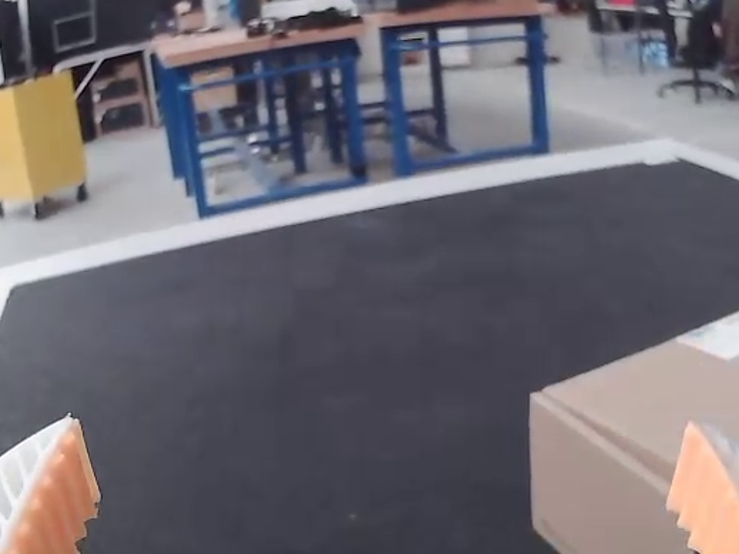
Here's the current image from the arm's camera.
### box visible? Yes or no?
yes

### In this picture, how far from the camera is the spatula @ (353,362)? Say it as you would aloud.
not found

